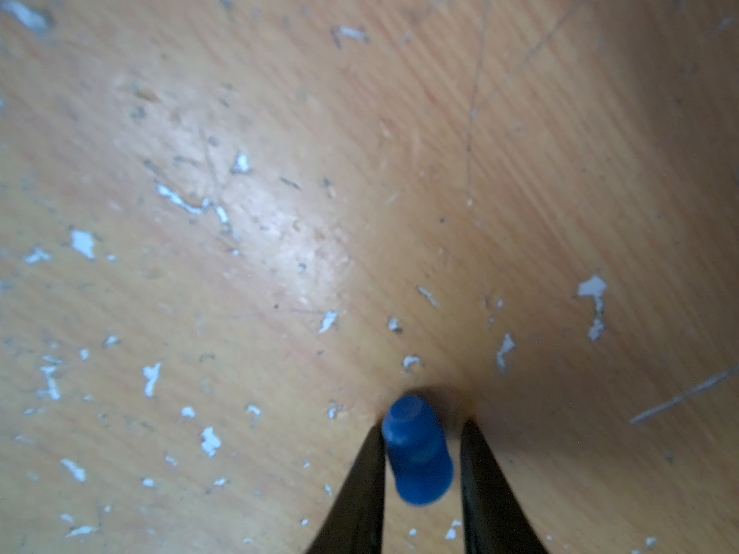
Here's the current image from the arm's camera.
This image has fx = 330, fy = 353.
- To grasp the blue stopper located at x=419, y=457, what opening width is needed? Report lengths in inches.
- 0.6 inches
